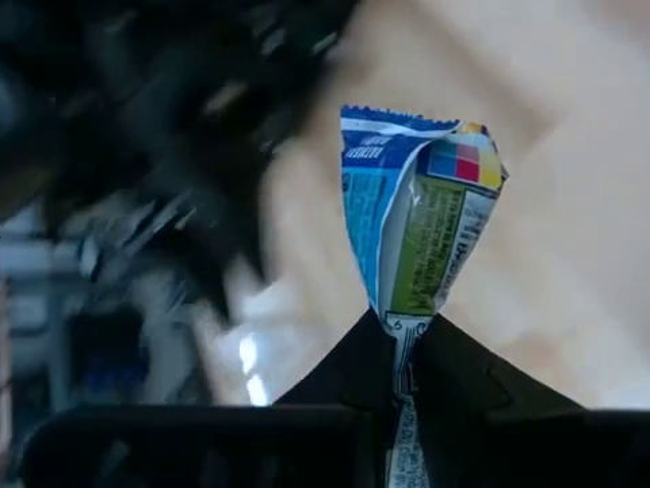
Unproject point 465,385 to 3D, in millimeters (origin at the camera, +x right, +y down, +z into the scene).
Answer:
(21, 21, 64)

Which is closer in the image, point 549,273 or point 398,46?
point 549,273

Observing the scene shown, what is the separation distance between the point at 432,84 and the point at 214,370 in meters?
0.420

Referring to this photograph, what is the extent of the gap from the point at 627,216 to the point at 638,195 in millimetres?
11

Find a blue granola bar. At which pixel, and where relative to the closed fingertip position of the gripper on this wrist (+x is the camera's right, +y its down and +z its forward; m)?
(410, 224), offset (-0.003, -0.024, -0.027)

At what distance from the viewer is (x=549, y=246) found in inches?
9.03

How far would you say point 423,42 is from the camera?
0.301 m

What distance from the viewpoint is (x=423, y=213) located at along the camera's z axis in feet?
0.264

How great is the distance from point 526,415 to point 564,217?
0.201 m

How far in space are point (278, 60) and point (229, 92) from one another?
0.503 ft

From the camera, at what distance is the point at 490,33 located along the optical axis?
259 millimetres

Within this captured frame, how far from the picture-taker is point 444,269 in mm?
84

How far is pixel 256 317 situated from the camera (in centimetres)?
47.3

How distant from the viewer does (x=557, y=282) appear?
0.226 meters

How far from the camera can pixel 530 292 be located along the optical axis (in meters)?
0.238

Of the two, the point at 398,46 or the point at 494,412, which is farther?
the point at 398,46

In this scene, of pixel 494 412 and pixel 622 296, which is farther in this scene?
pixel 622 296

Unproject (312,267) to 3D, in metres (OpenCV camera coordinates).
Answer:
(-0.011, 0.021, 0.397)
